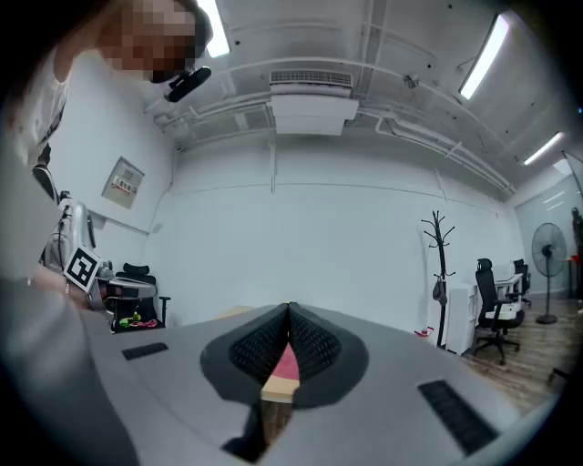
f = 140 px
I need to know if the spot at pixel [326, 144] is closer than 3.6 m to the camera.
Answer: yes
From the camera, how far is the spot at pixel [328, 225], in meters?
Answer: around 1.43 m
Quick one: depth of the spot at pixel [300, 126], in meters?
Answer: around 1.48 m
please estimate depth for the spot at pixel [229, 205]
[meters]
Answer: around 1.60 m
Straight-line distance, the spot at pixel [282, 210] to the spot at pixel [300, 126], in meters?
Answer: around 1.14 m
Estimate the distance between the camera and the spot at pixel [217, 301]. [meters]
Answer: around 1.30 m
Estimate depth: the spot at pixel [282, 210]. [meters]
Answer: around 1.52 m
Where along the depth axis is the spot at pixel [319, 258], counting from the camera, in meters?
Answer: around 1.34 m
